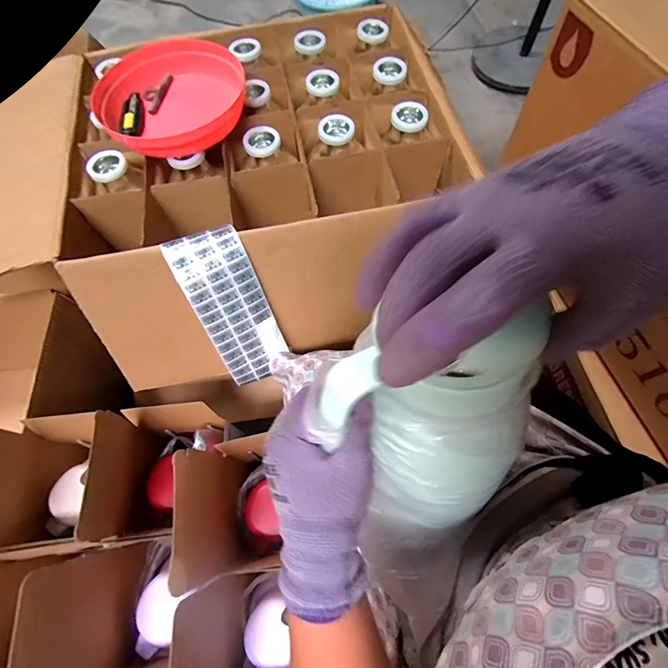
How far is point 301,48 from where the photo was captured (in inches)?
25.79

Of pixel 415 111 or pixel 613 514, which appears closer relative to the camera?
pixel 613 514

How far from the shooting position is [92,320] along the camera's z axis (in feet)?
1.692

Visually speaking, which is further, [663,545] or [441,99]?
[441,99]

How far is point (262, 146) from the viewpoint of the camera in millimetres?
561

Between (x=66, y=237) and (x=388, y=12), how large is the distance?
2.271 feet

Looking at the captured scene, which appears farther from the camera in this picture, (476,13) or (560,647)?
(476,13)

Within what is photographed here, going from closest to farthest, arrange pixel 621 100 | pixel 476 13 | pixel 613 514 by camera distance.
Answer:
pixel 613 514, pixel 621 100, pixel 476 13

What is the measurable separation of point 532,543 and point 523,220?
0.738 feet

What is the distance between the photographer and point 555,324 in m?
0.177

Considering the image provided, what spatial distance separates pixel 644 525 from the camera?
0.662 feet

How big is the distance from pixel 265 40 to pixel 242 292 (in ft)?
1.713

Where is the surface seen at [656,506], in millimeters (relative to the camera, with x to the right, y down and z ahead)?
(190, 101, 213)

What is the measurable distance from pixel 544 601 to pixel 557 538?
0.170 feet

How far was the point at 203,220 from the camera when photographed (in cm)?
57.7

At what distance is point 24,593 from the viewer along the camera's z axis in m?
0.362

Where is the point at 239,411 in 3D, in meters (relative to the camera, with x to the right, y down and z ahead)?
(-0.196, 0.160, 0.744)

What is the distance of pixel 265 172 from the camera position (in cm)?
54.6

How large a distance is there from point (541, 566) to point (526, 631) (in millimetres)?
37

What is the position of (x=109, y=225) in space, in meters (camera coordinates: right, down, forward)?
(-0.349, -0.169, 0.563)

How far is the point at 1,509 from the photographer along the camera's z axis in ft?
1.632

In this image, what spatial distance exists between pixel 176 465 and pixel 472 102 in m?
1.379

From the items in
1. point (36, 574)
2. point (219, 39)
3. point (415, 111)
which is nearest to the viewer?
point (36, 574)
